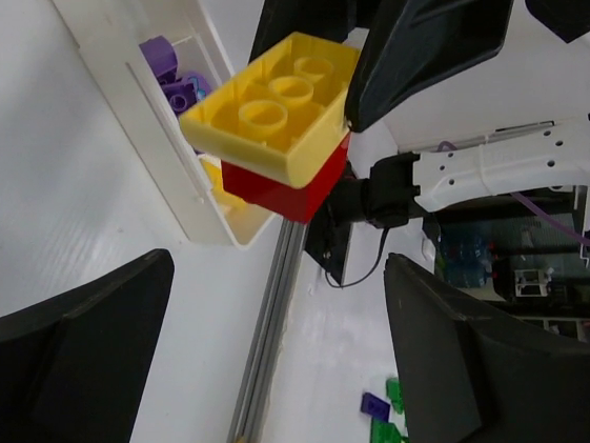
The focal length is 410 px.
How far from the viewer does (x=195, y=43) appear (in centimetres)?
36.1

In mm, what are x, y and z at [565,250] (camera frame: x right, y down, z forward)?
(2725, 297, 4170)

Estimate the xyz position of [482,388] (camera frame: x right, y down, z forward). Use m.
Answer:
(0.032, 0.029, 0.071)

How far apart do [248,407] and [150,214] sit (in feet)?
0.761

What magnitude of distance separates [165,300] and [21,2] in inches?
10.50

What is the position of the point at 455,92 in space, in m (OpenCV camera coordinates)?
(0.295, -0.237, 0.755)

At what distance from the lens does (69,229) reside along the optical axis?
295 mm

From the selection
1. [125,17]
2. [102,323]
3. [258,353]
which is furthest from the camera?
[258,353]

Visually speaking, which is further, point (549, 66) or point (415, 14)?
point (549, 66)

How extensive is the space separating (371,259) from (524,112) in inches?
15.77

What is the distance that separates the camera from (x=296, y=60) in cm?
13.5

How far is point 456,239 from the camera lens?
173.17 inches

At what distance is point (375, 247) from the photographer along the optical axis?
76.9 cm

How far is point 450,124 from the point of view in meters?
0.828

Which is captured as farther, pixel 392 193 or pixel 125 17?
pixel 392 193

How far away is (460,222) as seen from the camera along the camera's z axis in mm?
4385

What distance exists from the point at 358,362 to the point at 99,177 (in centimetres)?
49.9

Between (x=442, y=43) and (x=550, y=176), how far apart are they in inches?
14.08

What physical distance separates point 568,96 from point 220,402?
29.66 inches

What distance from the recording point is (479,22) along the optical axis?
0.154 m

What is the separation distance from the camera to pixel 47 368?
76 millimetres

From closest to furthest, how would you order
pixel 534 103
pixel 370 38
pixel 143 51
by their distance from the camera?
pixel 370 38
pixel 143 51
pixel 534 103

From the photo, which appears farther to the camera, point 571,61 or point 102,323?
point 571,61
